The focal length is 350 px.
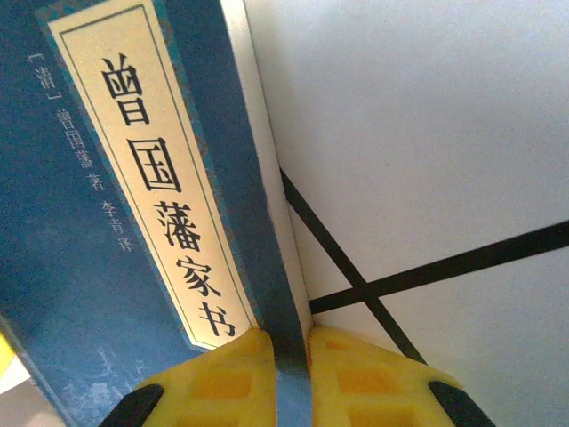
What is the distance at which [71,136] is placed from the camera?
8.2 cm

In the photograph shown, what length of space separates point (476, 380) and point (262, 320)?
4.4 centimetres

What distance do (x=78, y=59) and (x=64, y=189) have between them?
3.9 cm

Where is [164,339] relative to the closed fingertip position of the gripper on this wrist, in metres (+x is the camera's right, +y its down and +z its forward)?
(-0.039, 0.003, 0.015)

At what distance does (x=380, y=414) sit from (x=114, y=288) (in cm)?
8.4

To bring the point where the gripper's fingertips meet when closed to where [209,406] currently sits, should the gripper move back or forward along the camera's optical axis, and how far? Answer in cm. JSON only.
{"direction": "back", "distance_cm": 3.3}

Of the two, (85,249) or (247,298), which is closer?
(247,298)

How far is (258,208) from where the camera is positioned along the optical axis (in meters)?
0.065

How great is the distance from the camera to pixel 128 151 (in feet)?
0.246

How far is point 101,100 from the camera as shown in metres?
0.072

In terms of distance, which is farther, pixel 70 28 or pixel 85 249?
pixel 85 249

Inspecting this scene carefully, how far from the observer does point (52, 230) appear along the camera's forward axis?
0.350 feet

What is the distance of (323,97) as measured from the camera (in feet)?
0.174

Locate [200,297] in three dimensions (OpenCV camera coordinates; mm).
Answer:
(-21, 20, 88)

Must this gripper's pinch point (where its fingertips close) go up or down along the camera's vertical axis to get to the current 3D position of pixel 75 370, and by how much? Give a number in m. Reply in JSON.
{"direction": "down", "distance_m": 0.033}

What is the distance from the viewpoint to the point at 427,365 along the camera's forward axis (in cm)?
7.2

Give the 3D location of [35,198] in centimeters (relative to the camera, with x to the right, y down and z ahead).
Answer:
(-7.4, -0.5, 10.3)

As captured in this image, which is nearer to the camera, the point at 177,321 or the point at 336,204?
the point at 336,204

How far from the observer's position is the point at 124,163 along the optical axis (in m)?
0.077

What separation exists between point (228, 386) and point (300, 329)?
19 millimetres

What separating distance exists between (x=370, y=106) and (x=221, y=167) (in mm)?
29

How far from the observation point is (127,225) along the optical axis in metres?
0.088

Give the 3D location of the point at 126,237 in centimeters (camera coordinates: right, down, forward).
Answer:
(-4.1, 0.5, 9.1)

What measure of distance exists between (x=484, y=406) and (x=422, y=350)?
0.015 meters

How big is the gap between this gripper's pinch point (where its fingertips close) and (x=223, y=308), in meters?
0.022
